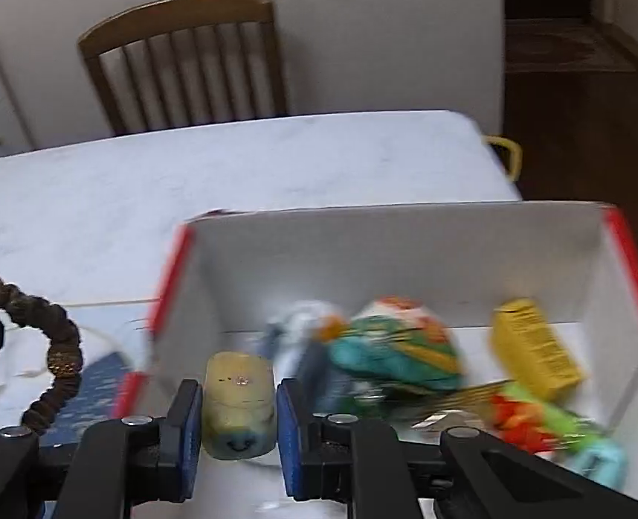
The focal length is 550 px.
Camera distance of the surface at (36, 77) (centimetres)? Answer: Roughly 127.9 centimeters.
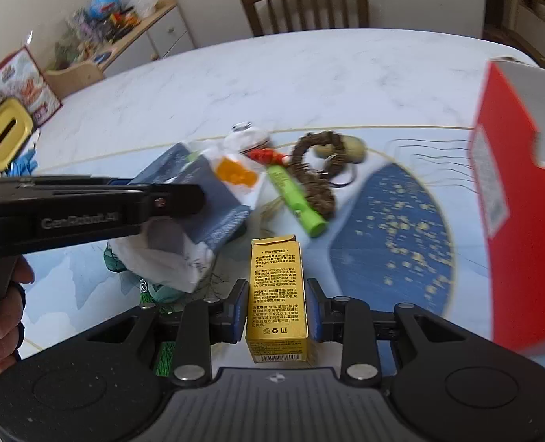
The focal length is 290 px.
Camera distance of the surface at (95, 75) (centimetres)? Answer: Roughly 62.3 centimeters.
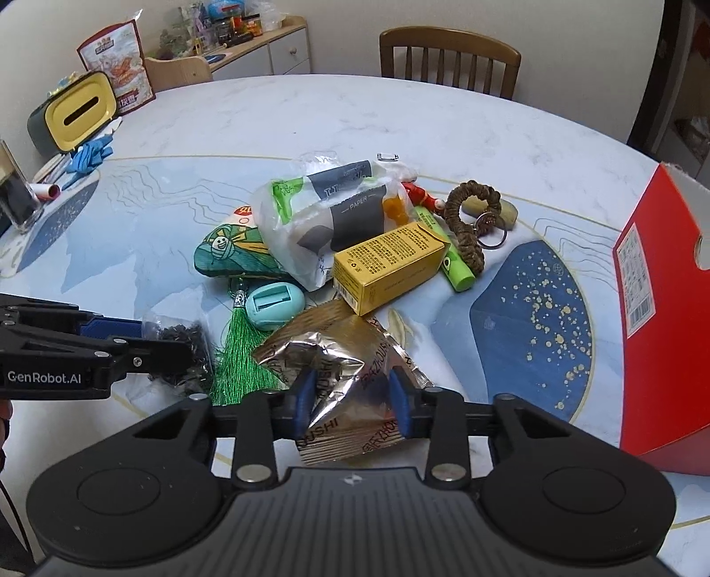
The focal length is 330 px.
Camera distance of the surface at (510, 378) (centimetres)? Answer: Roughly 19.3 centimeters.
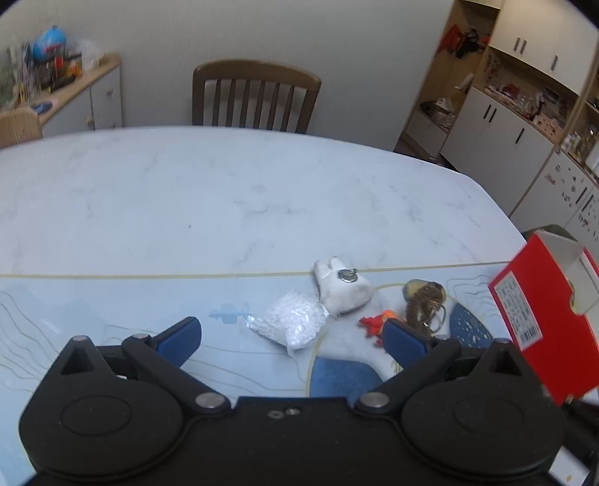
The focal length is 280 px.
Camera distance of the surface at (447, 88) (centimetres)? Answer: Roughly 221.5 centimeters.
